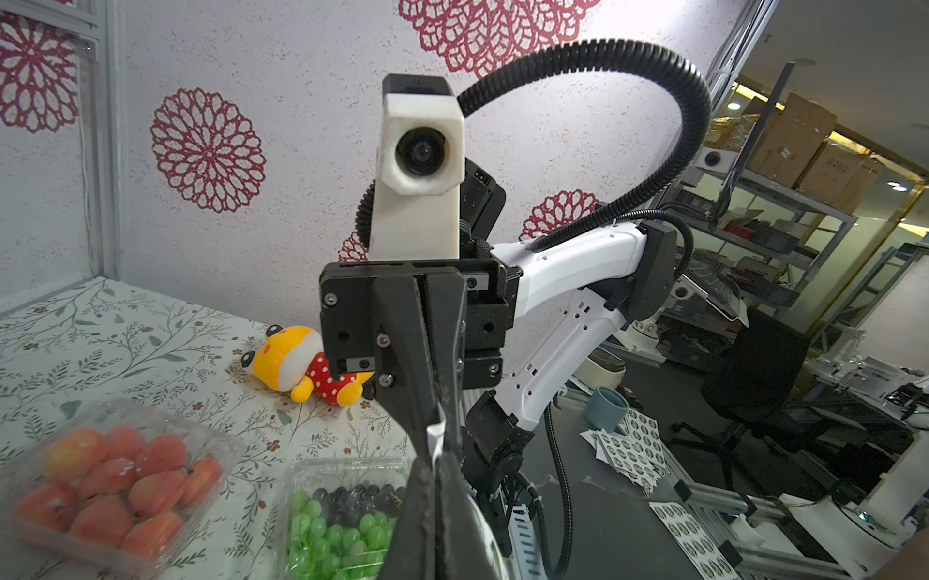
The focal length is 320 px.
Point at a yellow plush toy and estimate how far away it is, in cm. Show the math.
Pixel: (288, 363)
Endpoints: (266, 341), (354, 403)
Size in pixels = √((354 - 266)² + (403 - 341)²) = 108 px
True size ≈ 17.0 cm
Distance = focal length · true size / size in pixels = 320 · 17.0 / 108 = 50.4 cm
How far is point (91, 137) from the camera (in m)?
0.56
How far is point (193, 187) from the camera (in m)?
0.63
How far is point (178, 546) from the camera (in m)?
0.31
